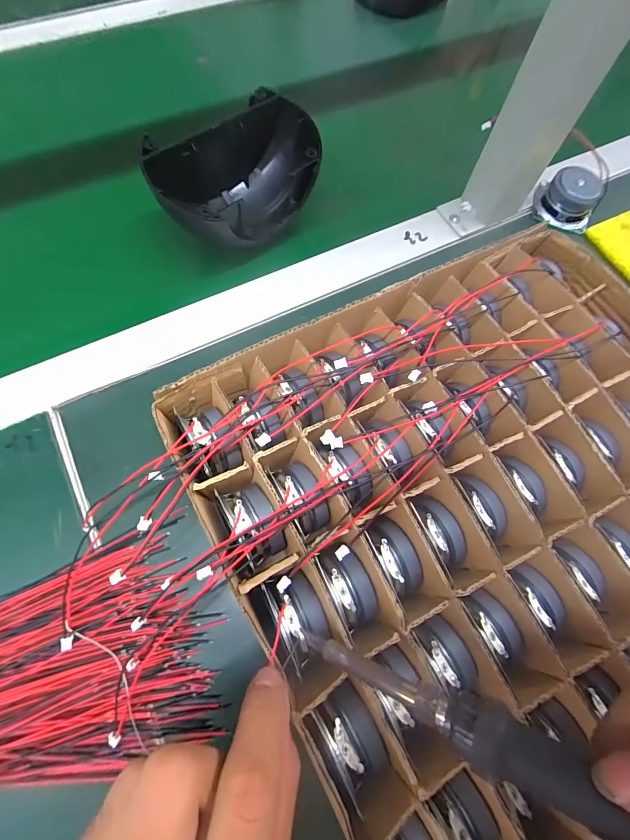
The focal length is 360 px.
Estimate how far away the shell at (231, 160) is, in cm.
28.8
